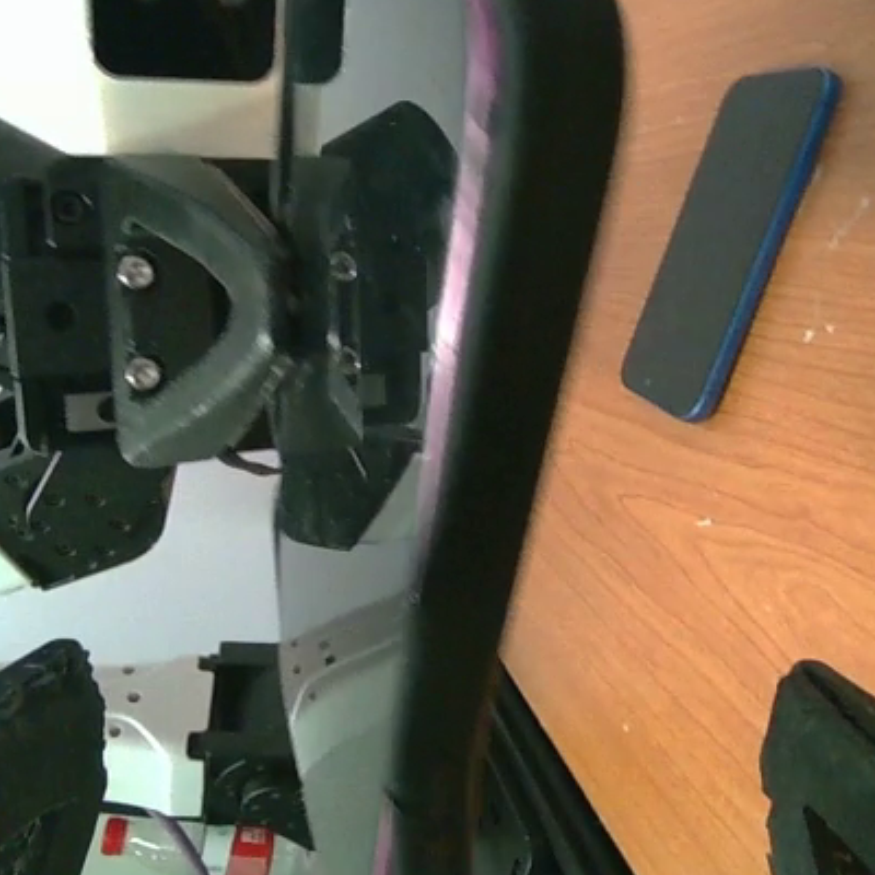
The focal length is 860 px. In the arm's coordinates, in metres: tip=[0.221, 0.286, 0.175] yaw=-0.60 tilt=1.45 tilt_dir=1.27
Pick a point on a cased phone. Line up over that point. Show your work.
Cased phone: at (733, 243)
Where the gripper would land: right of the image
Offset right in the image ~ -0.063 m
Offset up in the image ~ 0.241 m
Image right, in the arm's axes = (cos(yaw), sin(yaw)) = (cos(-0.60), sin(-0.60)) = (0.825, -0.565)
Image up, in the arm's axes = (-sin(yaw), cos(yaw)) = (0.565, 0.825)
Move = offset right * image right + offset up * image up = -0.063 * (0.825, -0.565) + 0.241 * (0.565, 0.825) = (0.084, 0.234) m
New position = tip + move = (0.221, 0.286) + (0.084, 0.234) = (0.305, 0.520) m
Distance to move = sqrt(0.084**2 + 0.234**2) = 0.249 m
Lined up to begin with (within 0.02 m)? 0.249 >= 0.02, so no
